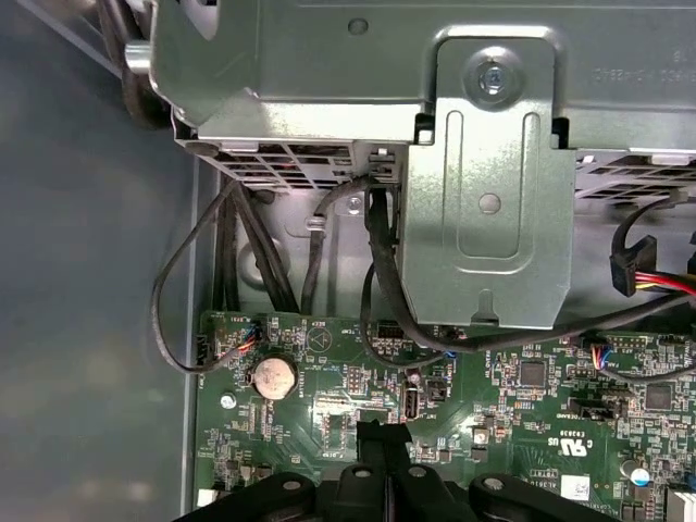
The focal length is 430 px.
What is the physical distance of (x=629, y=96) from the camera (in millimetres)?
122

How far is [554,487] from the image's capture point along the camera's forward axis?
0.202 metres

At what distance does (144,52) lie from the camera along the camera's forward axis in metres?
0.072

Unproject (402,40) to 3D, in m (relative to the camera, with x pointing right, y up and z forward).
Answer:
(0.016, 0.067, 0.126)

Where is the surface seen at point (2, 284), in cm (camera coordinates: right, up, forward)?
(-8.3, -0.4, 10.2)

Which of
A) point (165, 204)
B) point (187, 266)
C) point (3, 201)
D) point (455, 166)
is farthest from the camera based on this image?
point (187, 266)

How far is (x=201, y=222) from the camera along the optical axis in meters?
0.190

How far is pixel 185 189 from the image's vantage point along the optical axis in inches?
7.78

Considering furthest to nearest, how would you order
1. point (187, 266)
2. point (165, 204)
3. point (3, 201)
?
1. point (187, 266)
2. point (165, 204)
3. point (3, 201)

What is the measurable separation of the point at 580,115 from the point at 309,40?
8.3cm

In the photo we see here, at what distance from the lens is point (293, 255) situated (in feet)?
0.748

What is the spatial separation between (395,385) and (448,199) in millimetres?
113

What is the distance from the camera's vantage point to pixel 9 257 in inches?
4.07

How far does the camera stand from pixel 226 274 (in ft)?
0.744

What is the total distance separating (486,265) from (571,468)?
0.140 m

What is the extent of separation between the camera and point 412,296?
0.126m

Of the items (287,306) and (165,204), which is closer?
(165,204)

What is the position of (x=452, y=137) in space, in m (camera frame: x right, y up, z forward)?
(0.030, 0.038, 0.125)

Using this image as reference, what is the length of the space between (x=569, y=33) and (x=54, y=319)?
0.168 meters

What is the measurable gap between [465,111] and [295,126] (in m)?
0.051

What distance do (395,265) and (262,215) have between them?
0.116 m

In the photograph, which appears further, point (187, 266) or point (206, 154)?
point (187, 266)
